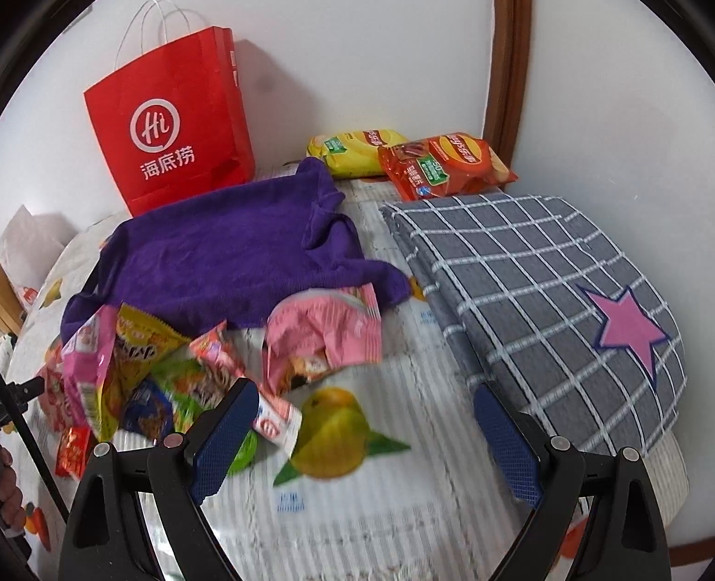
(1) distance the crumpled pink bag @ (323, 331) and the folded grey checked cloth @ (545, 290)
Solution: roughly 7.3 in
(2) distance the spot at (523, 351) and the red paper bag @ (170, 119)
Solution: roughly 18.4 in
(3) distance the spot at (555, 394) and the spot at (183, 110)
Solution: roughly 19.2 in
